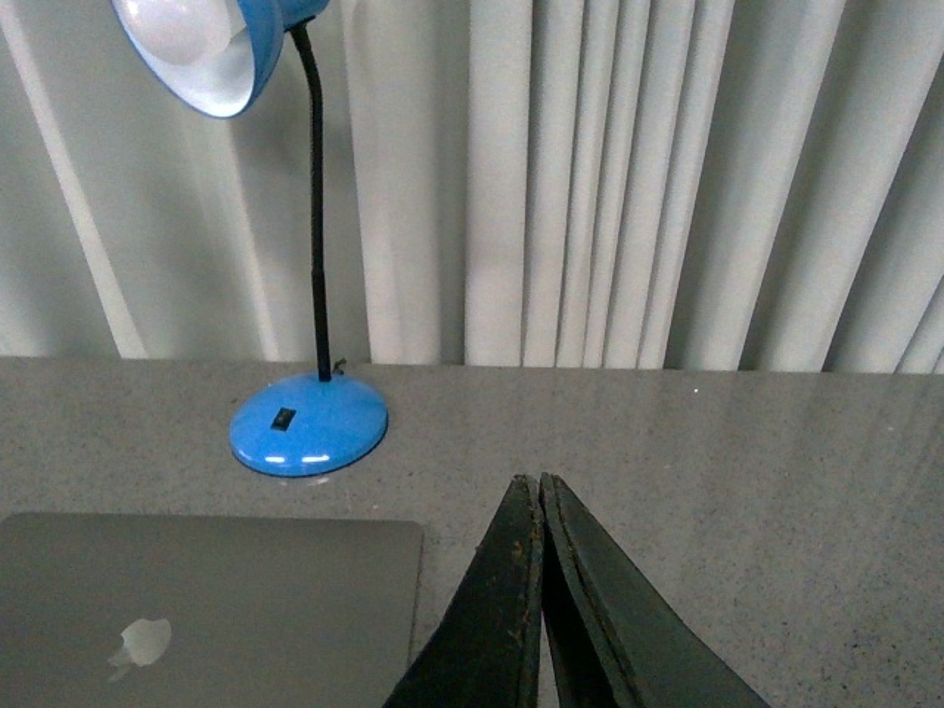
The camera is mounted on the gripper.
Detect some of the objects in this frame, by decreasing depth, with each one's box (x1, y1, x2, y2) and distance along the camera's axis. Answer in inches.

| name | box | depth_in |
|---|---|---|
| white curtain | [0, 0, 944, 373] | 21.6 |
| gray laptop | [0, 513, 422, 708] | 14.3 |
| blue desk lamp | [112, 0, 388, 476] | 14.1 |

